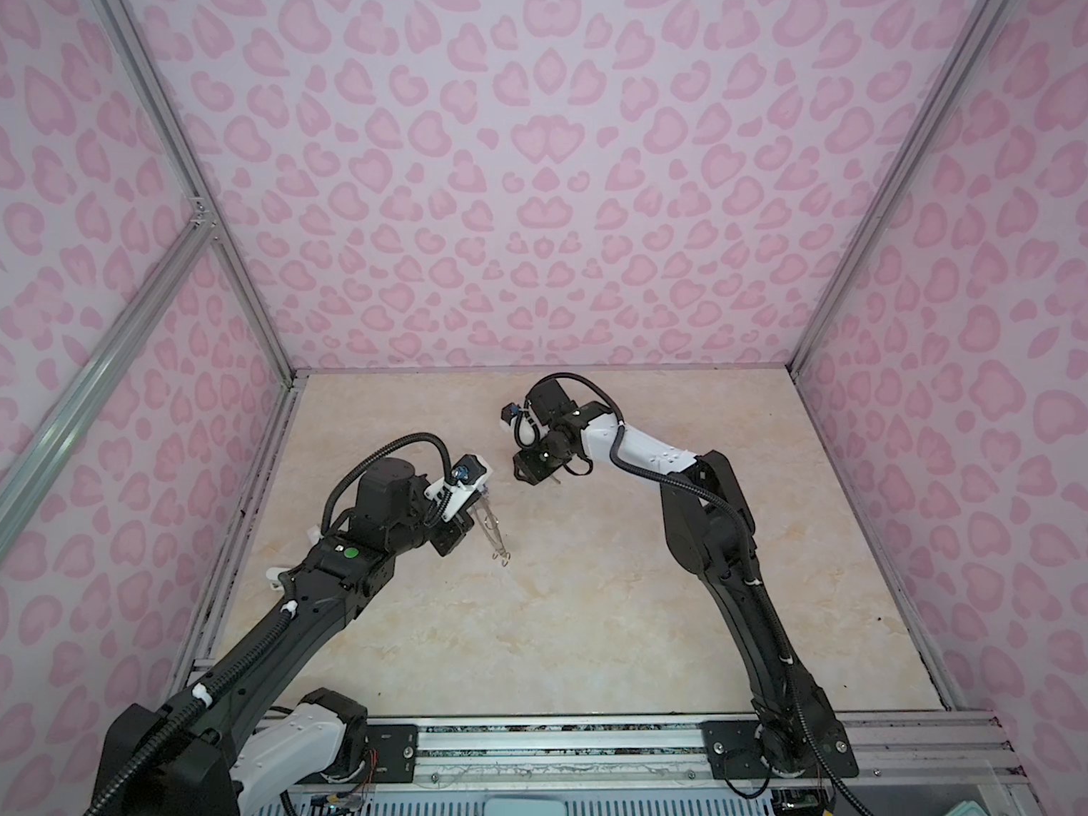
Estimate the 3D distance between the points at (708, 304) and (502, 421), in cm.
52.3
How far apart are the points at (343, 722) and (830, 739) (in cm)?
66.8
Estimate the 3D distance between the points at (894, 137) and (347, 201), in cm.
93.0
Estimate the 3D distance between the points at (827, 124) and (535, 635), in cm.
95.1
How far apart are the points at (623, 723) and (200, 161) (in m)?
1.122
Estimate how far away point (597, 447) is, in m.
0.770
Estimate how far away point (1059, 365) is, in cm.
68.1
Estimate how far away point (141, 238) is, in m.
0.813
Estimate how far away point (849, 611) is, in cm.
88.1
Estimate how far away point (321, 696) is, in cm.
67.2
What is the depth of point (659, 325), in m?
1.186
